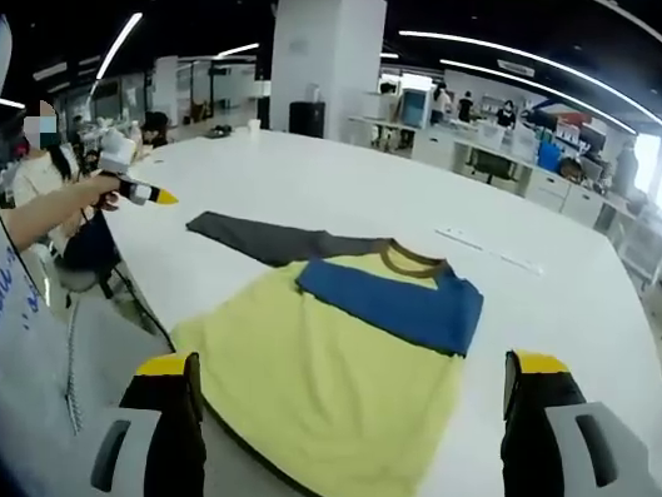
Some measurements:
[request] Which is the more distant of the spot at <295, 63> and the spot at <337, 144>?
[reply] spot at <295, 63>
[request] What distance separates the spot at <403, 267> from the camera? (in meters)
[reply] 0.49
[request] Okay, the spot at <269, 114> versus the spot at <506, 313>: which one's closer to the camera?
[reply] spot at <506, 313>
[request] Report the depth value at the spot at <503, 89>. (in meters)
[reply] 4.32
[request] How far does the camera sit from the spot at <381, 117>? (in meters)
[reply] 2.52
